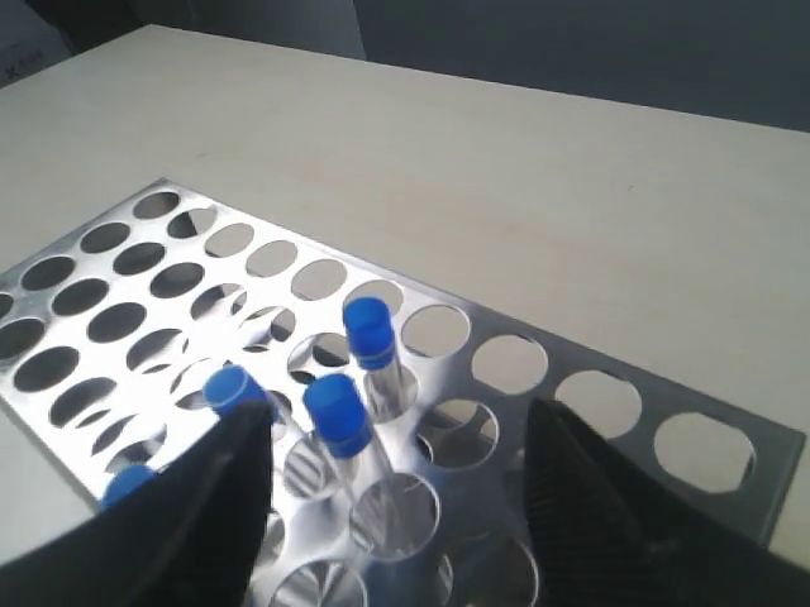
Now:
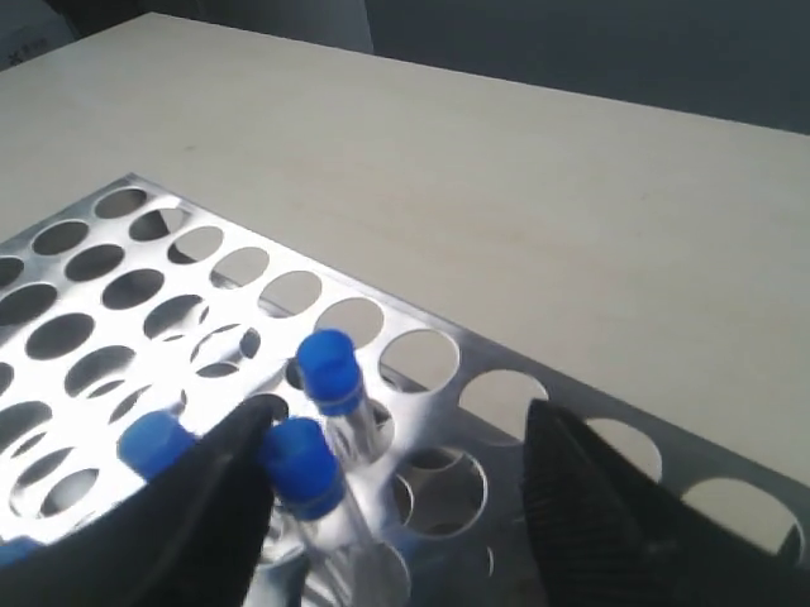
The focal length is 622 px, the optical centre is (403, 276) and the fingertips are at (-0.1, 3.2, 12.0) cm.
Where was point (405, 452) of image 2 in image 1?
[429, 404]
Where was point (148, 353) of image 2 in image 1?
[197, 334]
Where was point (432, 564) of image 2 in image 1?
[453, 495]
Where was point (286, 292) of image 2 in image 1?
[314, 279]
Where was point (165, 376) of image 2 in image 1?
[215, 351]
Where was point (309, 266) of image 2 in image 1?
[333, 255]
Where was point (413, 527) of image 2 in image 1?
[437, 465]
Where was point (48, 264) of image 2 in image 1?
[97, 261]
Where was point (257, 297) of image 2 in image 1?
[290, 283]
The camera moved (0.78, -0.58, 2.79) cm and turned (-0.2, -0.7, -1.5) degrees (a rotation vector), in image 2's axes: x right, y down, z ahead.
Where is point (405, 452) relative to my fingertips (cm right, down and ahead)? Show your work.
In image 1: (429, 404)
Lens distortion: small
Without the rotation = (429, 404) rotated by (0.2, 0.7, 1.5) degrees = (433, 403)
Shift in y = 403 - 452 = -49 px
Pixels from centre = 403 - 276 = 127 px
Depth = (focal length · move down - pixels from centre · move ahead) / shift = (622 · (-0.58) - 127 · 2.79) / (-49) = (-360.76 - 354.33) / (-49) = -715.09 / (-49) = 14.6 cm
Right of the camera = (x - centre x) · depth / focal length = (405 - 403) · 14.6 / 622 = 0.0 cm
Down from the camera = (y - centre y) · depth / focal length = (452 - 276) · 14.6 / 622 = 4.1 cm
From the fingertips = (right, down, depth) - fingertips = (0.0, 4.1, 14.6) - (-0.1, 3.2, 12.0) = (0.1, 0.9, 2.6) cm
Between the fingers? no
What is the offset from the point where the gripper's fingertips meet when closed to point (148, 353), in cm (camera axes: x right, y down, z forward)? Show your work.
In image 1: (197, 334)
Lens distortion: small
Without the rotation = (197, 334) rotated by (0.2, 0.7, 1.5) degrees = (204, 326)
Shift in x = 204 - 148 = 56 px
Pixels from centre = 204 - 403 = -199 px
Depth = (focal length · move right - pixels from centre · move ahead) / shift = (622 · 0.78 - (-199) · 2.79) / 56 = (485.16 - (-555.21)) / 56 = 1040.37 / 56 = 18.6 cm
Right of the camera = (x - centre x) · depth / focal length = (148 - 403) · 18.6 / 622 = -7.6 cm
Down from the camera = (y - centre y) · depth / focal length = (353 - 276) · 18.6 / 622 = 2.3 cm
From the fingertips = (right, down, depth) - fingertips = (-7.6, 2.3, 18.6) - (-0.1, 3.2, 12.0) = (-7.5, -0.9, 6.6) cm
Between the fingers? no
